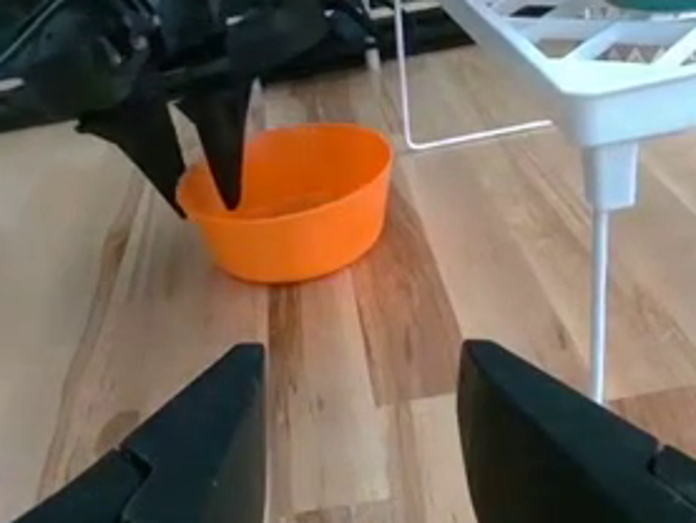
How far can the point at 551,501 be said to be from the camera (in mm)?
78

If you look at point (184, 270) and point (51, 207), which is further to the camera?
point (51, 207)

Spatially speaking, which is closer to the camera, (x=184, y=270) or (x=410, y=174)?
(x=184, y=270)

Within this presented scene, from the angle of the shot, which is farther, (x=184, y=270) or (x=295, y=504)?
(x=184, y=270)

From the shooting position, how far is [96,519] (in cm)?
6.1

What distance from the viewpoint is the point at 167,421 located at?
3.14 inches

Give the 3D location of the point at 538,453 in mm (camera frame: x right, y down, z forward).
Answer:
(18, 18, 80)

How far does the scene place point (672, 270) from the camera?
39.2cm

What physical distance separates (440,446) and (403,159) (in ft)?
0.87

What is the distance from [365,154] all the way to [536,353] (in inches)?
6.52

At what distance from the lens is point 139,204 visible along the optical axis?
547 millimetres

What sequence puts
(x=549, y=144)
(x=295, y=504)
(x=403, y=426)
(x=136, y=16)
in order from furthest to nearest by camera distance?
(x=549, y=144), (x=136, y=16), (x=403, y=426), (x=295, y=504)

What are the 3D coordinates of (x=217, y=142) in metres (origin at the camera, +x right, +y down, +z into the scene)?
(-0.071, -0.064, 0.430)

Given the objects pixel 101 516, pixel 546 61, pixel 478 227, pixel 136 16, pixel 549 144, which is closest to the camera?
pixel 101 516

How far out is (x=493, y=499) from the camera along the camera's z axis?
9.3 centimetres

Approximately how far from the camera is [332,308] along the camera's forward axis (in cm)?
40.6

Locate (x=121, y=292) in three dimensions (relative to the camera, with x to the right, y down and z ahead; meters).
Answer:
(-0.128, 0.018, 0.450)

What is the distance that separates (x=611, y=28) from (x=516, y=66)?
0.04m

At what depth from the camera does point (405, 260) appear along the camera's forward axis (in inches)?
17.06

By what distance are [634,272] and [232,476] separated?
0.35 metres

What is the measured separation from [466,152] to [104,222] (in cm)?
24.4

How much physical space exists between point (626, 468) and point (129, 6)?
13.66 inches

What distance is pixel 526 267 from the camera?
1.351 ft
